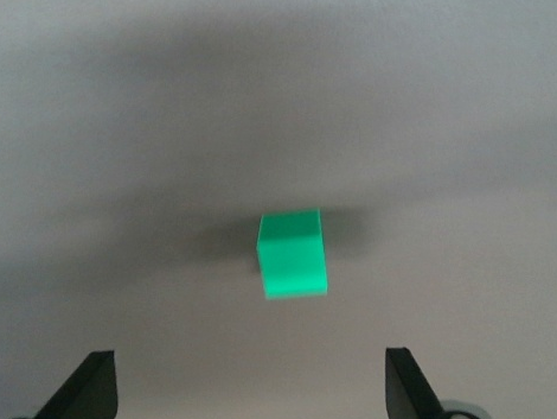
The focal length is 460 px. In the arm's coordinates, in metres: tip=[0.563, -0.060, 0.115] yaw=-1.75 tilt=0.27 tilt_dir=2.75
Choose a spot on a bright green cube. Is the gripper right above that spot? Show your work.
Bright green cube: at (290, 237)
Spot straight below the gripper: (268, 244)
Error right in the picture ≈ 0.012 m
Error up in the picture ≈ 0.003 m
Picture right, in the arm's axes = (cos(yaw), sin(yaw)) = (cos(-1.75), sin(-1.75)) = (-0.178, -0.984)
Picture up, in the arm's axes = (-sin(yaw), cos(yaw)) = (0.984, -0.178)
Move = error right * picture right + error up * picture up = 0.012 * (-0.178, -0.984) + 0.003 * (0.984, -0.178) = (0.001, -0.012) m
New position = tip + move = (0.563, -0.060) + (0.001, -0.012) = (0.564, -0.072) m
Distance to move = sqrt(0.001^2 + (-0.012)^2) = 0.012 m
Lined up (within 0.02 m)? 0.012 < 0.02, so yes
